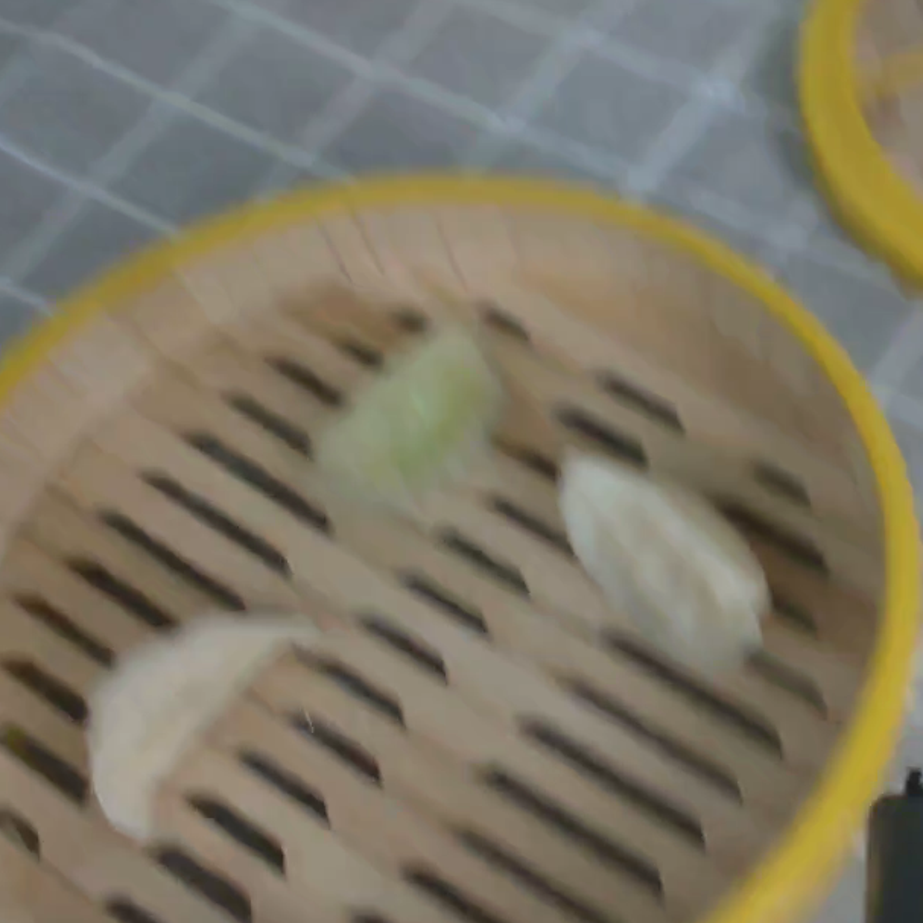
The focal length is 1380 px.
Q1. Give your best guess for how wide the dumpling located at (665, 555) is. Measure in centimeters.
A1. 3.2 centimeters

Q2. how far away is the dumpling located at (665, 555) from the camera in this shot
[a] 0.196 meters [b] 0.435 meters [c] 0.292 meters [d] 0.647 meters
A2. c

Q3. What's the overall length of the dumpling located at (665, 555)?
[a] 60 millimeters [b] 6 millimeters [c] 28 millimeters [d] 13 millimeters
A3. a

